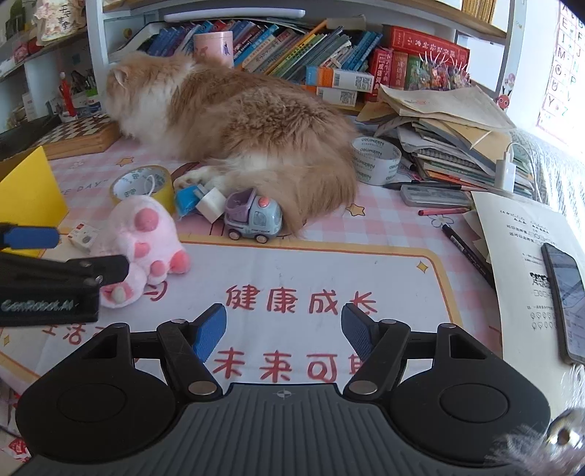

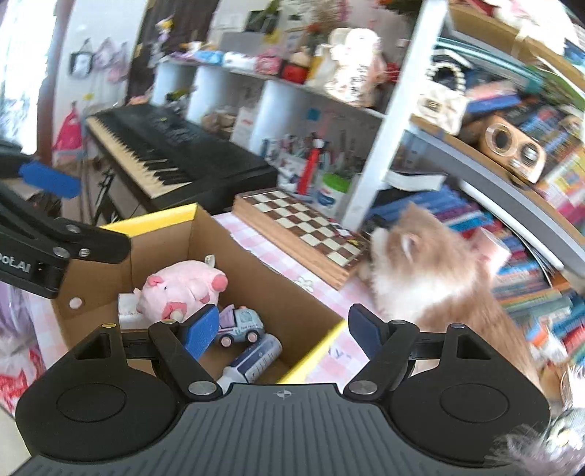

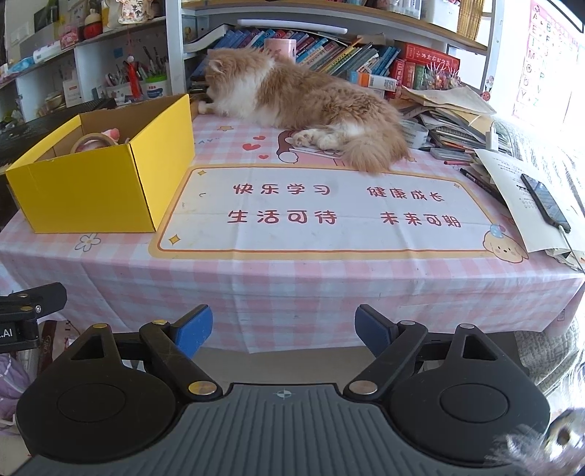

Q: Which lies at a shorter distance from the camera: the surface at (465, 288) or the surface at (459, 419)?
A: surface at (459, 419)
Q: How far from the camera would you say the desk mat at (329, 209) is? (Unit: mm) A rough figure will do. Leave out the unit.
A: 348
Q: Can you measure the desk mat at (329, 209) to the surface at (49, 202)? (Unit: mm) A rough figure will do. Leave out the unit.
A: 374
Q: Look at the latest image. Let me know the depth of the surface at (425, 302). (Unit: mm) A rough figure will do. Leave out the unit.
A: 292
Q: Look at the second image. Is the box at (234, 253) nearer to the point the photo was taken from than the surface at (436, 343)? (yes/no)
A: No
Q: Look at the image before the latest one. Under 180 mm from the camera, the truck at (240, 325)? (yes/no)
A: No
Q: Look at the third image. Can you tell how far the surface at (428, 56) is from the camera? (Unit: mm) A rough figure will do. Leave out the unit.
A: 617
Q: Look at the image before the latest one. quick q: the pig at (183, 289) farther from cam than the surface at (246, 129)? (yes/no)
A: No
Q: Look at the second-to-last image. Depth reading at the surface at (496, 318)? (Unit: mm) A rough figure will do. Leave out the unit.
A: 339
